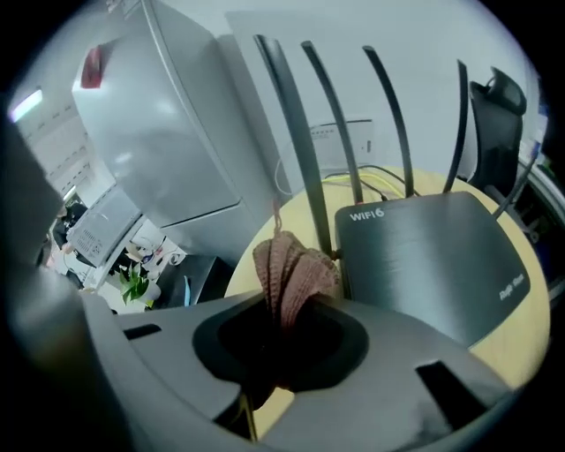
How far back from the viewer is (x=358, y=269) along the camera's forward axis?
0.359 ft

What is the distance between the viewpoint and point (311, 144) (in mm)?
75

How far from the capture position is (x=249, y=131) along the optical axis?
0.619m

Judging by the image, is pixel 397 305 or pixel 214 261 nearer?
pixel 397 305

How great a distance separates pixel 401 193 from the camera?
0.667 feet

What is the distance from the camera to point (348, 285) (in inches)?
4.41

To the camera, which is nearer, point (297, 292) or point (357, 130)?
point (297, 292)

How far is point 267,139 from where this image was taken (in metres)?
0.682

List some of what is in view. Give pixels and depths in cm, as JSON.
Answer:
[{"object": "bunched brownish-pink cloth", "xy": [291, 274], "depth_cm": 8.9}]

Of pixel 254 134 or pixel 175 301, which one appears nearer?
pixel 175 301

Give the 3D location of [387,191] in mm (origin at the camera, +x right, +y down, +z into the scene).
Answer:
(200, -64, 217)

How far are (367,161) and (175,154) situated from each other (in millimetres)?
681

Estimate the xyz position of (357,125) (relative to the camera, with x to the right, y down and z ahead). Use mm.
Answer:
(271, -362, 390)

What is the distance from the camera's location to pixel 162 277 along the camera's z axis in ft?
1.782

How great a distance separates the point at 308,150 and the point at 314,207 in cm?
4.2

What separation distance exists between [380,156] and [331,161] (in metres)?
0.212

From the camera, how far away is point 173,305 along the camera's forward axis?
41.7 centimetres

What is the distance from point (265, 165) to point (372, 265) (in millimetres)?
831
